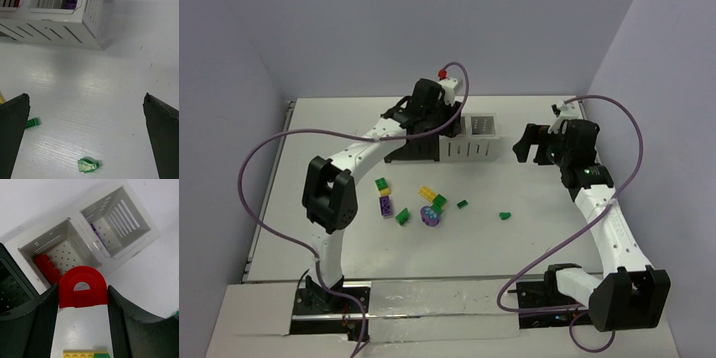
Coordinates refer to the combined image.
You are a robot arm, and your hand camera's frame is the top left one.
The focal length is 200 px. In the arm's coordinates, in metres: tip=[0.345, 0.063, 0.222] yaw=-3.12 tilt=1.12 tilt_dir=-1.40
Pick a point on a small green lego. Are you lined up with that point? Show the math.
Small green lego: pixel (89, 165)
Spot straight below the gripper: (125, 110)
Gap right in the image ≈ -0.061 m
Gap up in the image ≈ -0.093 m
Image right, in the arm's axes = (cos(yaw), sin(yaw)) = (cos(-3.12), sin(-3.12)) = (-1.000, -0.022)
Image up, in the arm's axes = (-sin(yaw), cos(yaw)) = (0.022, -1.000)
Move = gap right * image right + gap up * image up = -0.061 * (-1.000, -0.022) + (-0.093) * (0.022, -1.000) = (0.059, 0.094) m
New position = tip + move = (0.345, 0.063) + (0.059, 0.094) = (0.404, 0.157) m
Distance to move = sqrt(0.059^2 + 0.094^2) = 0.111 m
Lined up (within 0.02 m)? 0.111 >= 0.02, so no
